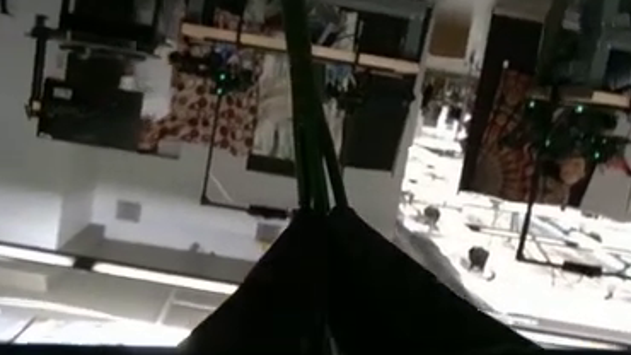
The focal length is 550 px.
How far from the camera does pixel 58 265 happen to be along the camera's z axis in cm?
356.4

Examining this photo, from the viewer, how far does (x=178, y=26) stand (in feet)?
9.61

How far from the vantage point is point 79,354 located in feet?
0.12

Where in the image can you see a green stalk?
[304,111]

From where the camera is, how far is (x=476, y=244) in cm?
428.5

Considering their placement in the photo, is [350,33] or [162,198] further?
[162,198]

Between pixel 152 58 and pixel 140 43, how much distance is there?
10.3 cm

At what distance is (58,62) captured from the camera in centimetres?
275.5

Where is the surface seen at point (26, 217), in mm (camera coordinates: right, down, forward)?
(-2082, 290, 3862)

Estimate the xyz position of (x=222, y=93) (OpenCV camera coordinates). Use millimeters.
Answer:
(-572, -517, 3319)

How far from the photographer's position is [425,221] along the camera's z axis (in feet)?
14.19

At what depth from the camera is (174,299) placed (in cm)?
369.0

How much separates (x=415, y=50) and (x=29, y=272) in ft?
9.53

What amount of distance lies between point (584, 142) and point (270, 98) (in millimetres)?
1891

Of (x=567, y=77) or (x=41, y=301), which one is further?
(x=41, y=301)

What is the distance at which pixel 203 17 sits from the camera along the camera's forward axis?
9.453 ft

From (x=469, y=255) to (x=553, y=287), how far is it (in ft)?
2.02
